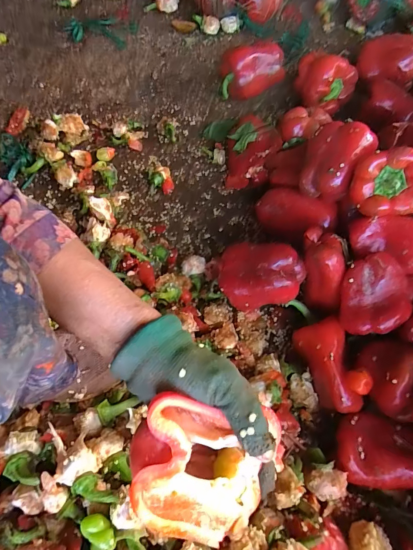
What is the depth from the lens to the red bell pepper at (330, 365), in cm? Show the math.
Opposite edges: (313, 323), (347, 413)
Actual size parallel to the image plane ~ 11.5 cm
Apparent size = sqrt((347 - 313)**2 + (413 - 323)**2) = 96 px
Focal length ~ 340 px
Depth = focal length * actual size / apparent size = 340 * 11.5 / 96 = 40.7 cm
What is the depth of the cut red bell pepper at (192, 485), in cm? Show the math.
Opposite edges: (194, 399), (194, 542)
Actual size parallel to the image plane ~ 9.9 cm
Apparent size = 542 - 399 = 143 px
Depth = focal length * actual size / apparent size = 340 * 9.9 / 143 = 23.5 cm
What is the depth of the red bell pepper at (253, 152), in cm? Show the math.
Opposite edges: (252, 114), (252, 186)
Actual size parallel to the image plane ~ 11.3 cm
Apparent size = 186 - 114 = 72 px
Depth = focal length * actual size / apparent size = 340 * 11.3 / 72 = 53.4 cm
